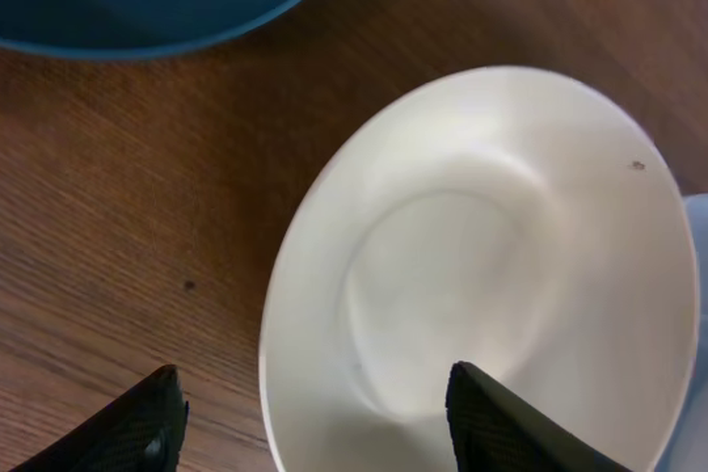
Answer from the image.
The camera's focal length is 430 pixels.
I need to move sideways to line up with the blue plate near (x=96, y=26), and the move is 81 mm left.
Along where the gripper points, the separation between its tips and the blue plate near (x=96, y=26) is 101 mm.
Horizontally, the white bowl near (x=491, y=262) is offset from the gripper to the right.
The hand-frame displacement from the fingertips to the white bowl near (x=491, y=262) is 87 mm right, 34 mm down and 117 mm forward.
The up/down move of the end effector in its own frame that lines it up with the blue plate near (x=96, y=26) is 73 mm up.
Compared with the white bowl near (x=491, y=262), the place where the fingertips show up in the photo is lower.
